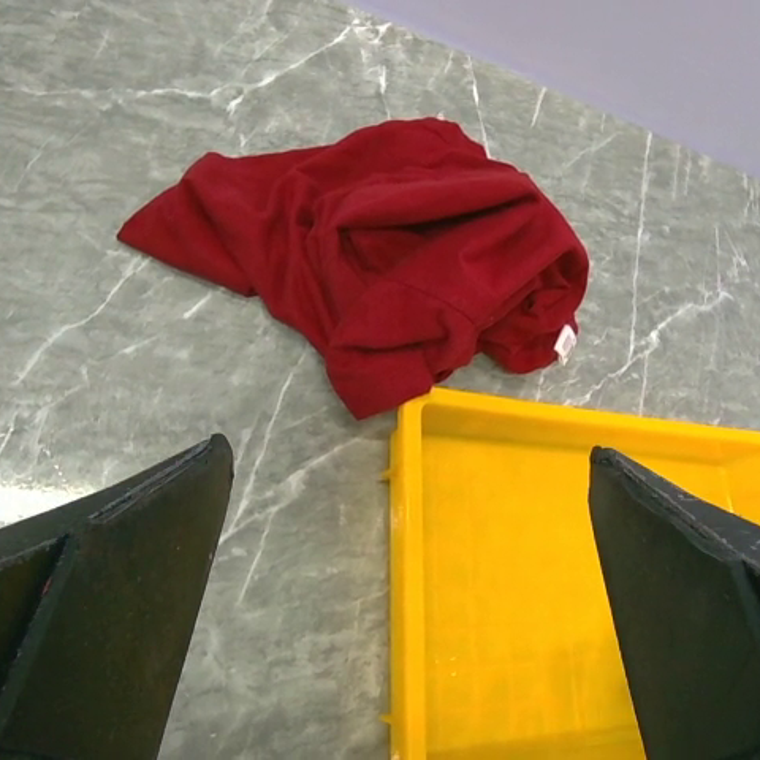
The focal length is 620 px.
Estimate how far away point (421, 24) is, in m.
0.59
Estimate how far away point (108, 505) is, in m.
0.10
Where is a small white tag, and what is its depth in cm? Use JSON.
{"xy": [567, 336], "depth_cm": 49.4}
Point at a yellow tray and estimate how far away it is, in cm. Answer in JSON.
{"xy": [504, 657], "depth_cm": 43.0}
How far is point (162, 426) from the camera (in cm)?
37.9
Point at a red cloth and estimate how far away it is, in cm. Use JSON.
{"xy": [406, 249], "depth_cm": 41.3}
